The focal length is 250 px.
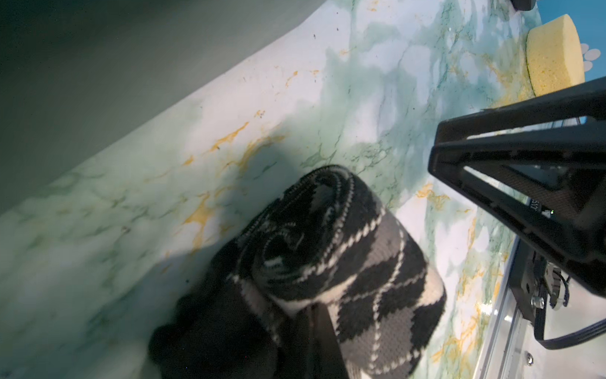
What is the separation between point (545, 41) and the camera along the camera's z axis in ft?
0.933

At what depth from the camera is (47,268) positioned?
72 millimetres

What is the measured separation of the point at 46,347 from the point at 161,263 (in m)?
0.031

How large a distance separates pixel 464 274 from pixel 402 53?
0.162 meters

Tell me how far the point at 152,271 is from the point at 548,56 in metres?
0.439

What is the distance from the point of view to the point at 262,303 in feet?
0.266

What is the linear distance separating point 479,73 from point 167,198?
0.891 ft

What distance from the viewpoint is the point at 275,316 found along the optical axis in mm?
82

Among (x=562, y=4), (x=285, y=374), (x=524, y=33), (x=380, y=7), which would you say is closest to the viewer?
(x=285, y=374)

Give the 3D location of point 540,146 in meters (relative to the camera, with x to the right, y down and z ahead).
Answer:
(0.086, -0.015, 0.087)

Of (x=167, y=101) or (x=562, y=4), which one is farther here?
(x=562, y=4)

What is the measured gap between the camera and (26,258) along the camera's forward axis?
70mm

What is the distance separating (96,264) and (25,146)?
36 millimetres

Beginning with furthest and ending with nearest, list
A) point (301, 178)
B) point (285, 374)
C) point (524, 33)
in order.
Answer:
point (524, 33) > point (301, 178) > point (285, 374)

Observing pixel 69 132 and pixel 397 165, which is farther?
pixel 397 165

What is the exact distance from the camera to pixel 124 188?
8.1 cm

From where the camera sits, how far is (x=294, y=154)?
114mm

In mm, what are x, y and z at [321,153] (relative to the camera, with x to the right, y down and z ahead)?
(10, -17, 123)

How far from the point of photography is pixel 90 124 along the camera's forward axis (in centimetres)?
7.6

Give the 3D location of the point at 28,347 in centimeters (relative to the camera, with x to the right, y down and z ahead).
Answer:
(-7.2, 3.9, 7.1)

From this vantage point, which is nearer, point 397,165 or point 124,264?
point 124,264

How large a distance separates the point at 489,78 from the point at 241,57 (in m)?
0.254

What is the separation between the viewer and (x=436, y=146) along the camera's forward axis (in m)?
0.113
